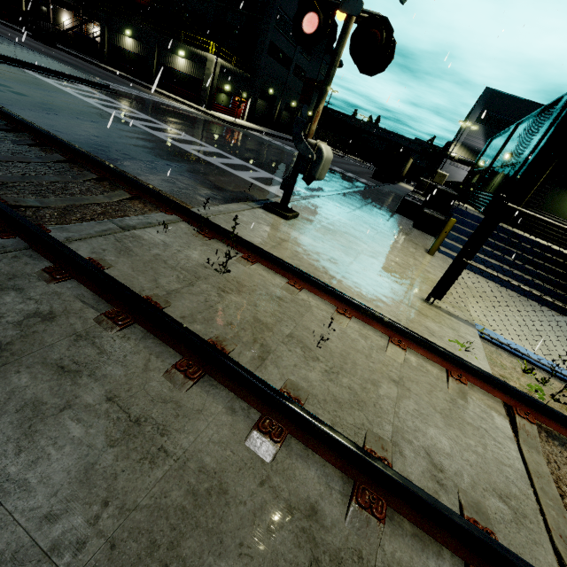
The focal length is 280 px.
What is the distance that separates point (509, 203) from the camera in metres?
4.67

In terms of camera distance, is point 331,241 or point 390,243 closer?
point 331,241

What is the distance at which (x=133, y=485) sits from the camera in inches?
59.9

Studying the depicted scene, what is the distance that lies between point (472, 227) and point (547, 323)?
4532 millimetres

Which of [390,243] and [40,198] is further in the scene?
[390,243]

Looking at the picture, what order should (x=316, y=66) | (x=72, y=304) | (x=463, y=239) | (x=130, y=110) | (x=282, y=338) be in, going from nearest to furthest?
(x=72, y=304) → (x=282, y=338) → (x=316, y=66) → (x=463, y=239) → (x=130, y=110)

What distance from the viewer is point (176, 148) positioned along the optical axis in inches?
405

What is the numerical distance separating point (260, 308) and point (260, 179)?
8650mm

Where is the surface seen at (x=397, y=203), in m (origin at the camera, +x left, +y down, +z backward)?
(-7.23, -5.10, -18.02)

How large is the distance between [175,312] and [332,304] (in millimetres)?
2068

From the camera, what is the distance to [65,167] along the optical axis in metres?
4.89

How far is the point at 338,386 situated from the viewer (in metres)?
2.67

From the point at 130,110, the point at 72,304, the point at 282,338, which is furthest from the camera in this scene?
the point at 130,110

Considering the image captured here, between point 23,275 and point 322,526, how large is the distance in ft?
9.96

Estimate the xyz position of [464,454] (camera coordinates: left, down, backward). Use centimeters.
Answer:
(-160, 151, -250)

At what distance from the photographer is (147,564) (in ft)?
4.26

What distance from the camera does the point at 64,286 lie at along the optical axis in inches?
99.7

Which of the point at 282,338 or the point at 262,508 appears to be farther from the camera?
the point at 282,338

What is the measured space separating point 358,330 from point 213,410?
219 cm

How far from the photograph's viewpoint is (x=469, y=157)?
138ft

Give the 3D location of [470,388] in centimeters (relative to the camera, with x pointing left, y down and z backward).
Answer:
(-225, 126, -341)

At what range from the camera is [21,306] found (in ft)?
7.27

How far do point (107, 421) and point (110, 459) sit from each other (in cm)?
24
